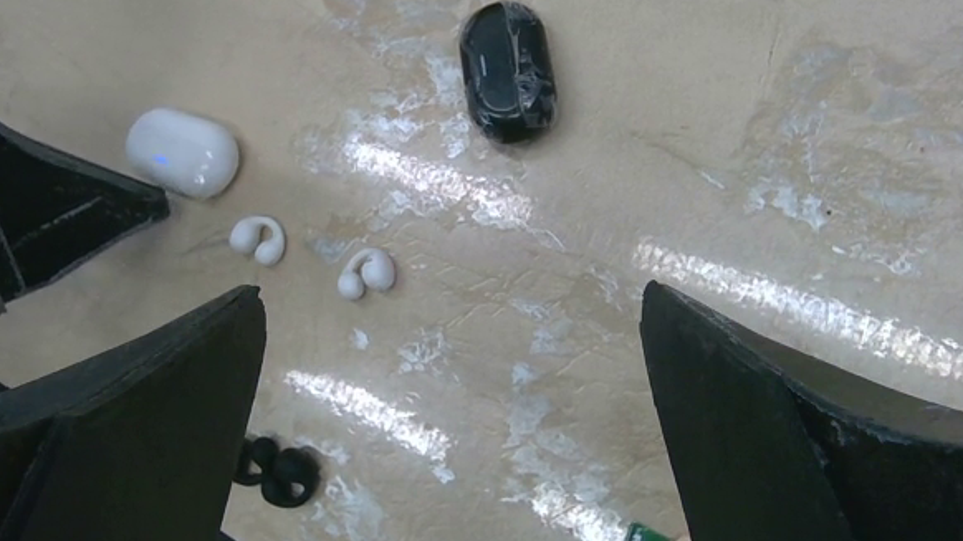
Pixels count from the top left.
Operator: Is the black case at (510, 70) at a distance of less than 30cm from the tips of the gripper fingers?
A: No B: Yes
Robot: B
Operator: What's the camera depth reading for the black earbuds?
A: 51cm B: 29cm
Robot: B
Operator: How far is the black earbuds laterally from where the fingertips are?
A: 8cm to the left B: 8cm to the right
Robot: A
